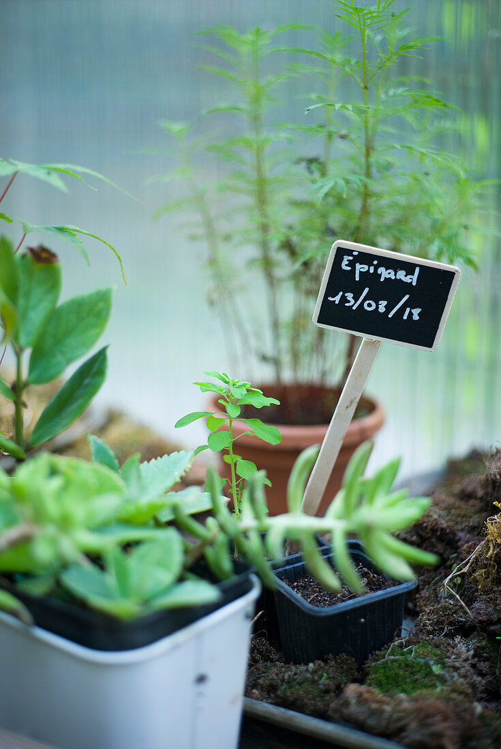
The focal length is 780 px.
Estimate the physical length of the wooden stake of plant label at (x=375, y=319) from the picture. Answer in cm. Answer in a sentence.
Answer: The estimate for the length of the wooden stake of plant label at (x=375, y=319) is 15.3 cm.
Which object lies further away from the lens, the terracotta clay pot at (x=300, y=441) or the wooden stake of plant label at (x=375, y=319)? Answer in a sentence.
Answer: Of the terracotta clay pot at (x=300, y=441) and the wooden stake of plant label at (x=375, y=319), the more remote from the camera is the terracotta clay pot.
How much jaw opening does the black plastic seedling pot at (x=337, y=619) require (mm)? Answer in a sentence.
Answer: The black plastic seedling pot at (x=337, y=619) is approximately 63 mm in width.
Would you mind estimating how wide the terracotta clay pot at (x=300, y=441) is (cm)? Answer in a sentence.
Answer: Measured across, the terracotta clay pot at (x=300, y=441) comes to 13.5 cm.
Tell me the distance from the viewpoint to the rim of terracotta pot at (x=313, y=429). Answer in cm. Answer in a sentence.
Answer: The rim of terracotta pot at (x=313, y=429) appears at a camera distance of 59.1 cm.
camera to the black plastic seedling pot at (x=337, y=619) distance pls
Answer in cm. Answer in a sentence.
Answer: Relative to the camera, the black plastic seedling pot at (x=337, y=619) sits at a depth of 38.9 cm.
